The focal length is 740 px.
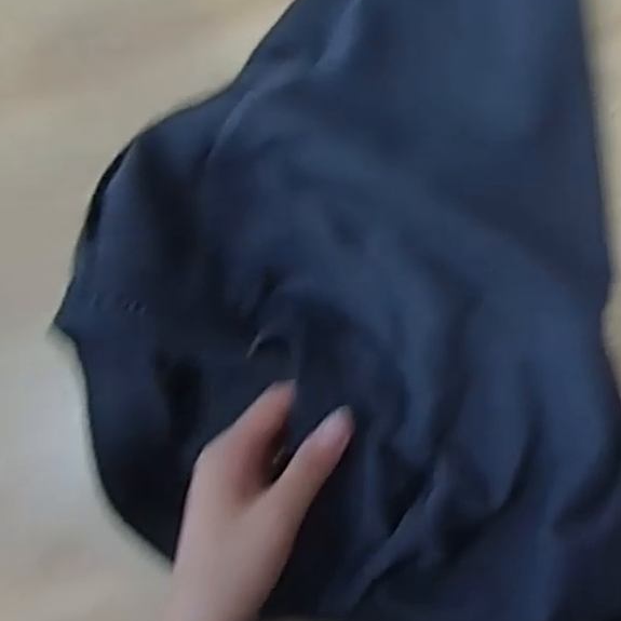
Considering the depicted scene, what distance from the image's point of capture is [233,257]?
1.350ft

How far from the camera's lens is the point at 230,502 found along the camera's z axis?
1.149 ft

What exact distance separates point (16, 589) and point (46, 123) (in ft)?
1.020

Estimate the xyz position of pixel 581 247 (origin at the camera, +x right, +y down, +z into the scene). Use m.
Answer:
(0.136, -0.031, 0.354)

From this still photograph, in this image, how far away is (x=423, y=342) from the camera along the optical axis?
37.4 centimetres

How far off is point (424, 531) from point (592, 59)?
0.254 metres

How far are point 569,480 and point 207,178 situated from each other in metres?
0.238

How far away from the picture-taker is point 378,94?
0.376m

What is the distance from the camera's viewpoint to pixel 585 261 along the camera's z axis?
0.354 m

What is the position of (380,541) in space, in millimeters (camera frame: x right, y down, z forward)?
(35, 108, 351)

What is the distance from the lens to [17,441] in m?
0.539

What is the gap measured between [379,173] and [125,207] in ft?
0.429

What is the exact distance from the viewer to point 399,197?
36.9 cm

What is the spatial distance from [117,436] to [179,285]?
0.084 m

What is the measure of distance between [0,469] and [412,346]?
0.304 meters

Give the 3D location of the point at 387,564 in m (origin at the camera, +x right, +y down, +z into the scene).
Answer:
(0.038, 0.117, 0.349)

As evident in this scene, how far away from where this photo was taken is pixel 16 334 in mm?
546

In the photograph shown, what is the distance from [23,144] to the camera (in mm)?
539
